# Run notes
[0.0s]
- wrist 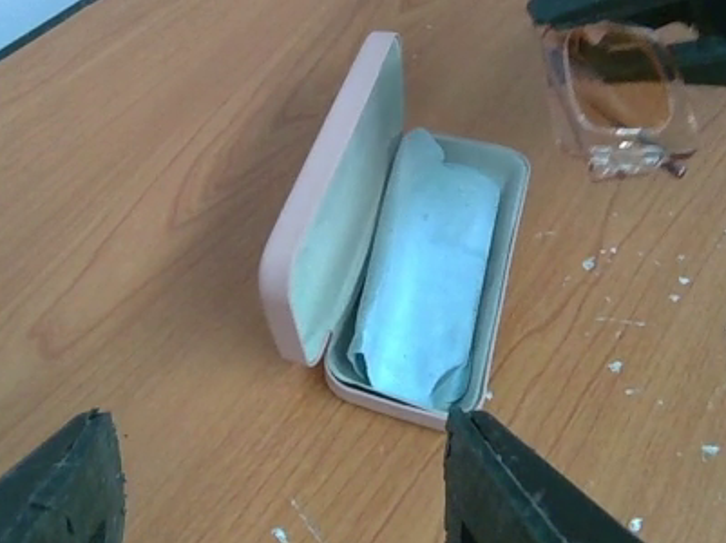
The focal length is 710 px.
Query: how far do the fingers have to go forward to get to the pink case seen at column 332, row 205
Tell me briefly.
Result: The pink case seen at column 332, row 205: 19.0 centimetres.
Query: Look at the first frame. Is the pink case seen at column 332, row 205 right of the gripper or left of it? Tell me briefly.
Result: The pink case seen at column 332, row 205? right.
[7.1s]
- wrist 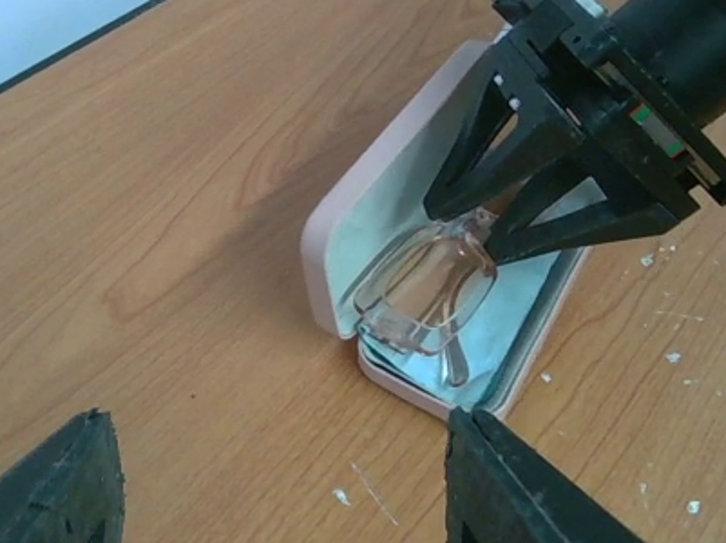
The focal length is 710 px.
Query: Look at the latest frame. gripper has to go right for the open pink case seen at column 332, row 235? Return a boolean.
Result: true
